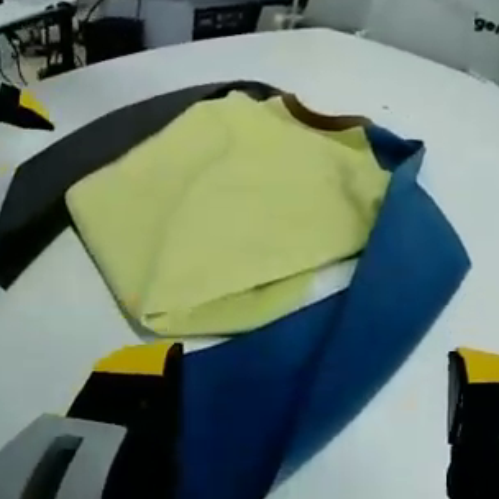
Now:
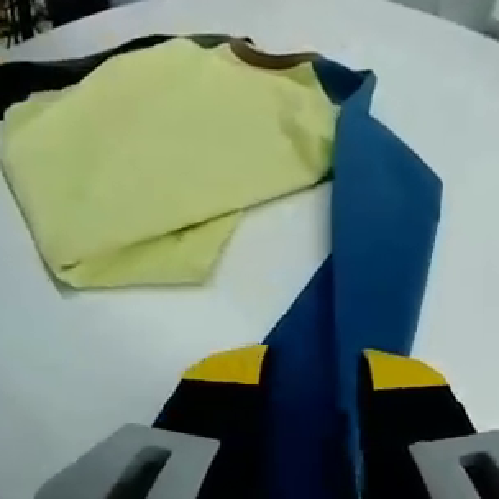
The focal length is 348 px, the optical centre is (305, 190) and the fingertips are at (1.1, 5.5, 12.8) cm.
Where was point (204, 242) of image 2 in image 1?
[282, 297]
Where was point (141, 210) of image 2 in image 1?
[221, 266]
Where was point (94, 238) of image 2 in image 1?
[177, 291]
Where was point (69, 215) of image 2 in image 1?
[151, 270]
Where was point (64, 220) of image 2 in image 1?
[146, 274]
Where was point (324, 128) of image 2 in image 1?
[376, 193]
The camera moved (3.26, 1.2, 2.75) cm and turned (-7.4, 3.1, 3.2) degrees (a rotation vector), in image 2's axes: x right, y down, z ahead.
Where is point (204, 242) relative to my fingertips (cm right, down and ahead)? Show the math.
Same point in image 1: (282, 297)
Lens distortion: small
With the camera's turn undone = (282, 297) rotated by (7.4, -3.1, -3.2) degrees = (269, 251)
Parallax in x = 269 − 204 = 65 px
Pixels from centre = 269 − 305 = -36 px
Depth = (focal length × move right − pixels from centre × move ahead) ÷ parallax = (348 × 3.26 − (-36) × 2.75) ÷ 65 = (1134.48 − (-99)) ÷ 65 = 1233.48 ÷ 65 = 19.0 cm
Right of the camera ≈ -5.7 cm
Down from the camera ≈ 2.9 cm
From the fingertips = (right, down, depth) − fingertips = (-5.7, 2.9, 19.0) − (1.1, 5.5, 12.8) = (-6.8, -2.6, 6.2) cm
Would the fingertips close on that exact spot? no
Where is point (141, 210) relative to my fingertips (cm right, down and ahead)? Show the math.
Same point in image 1: (221, 266)
Lens distortion: too large to triangulate
Depth ≈ 18.6 cm
Right of the camera ≈ -9.5 cm
Down from the camera ≈ 1.2 cm
From the fingertips = (right, down, depth) − fingertips = (-9.5, 1.2, 18.6) − (1.1, 5.5, 12.8) = (-10.6, -4.3, 5.8) cm
Would the fingertips close on that exact spot? no
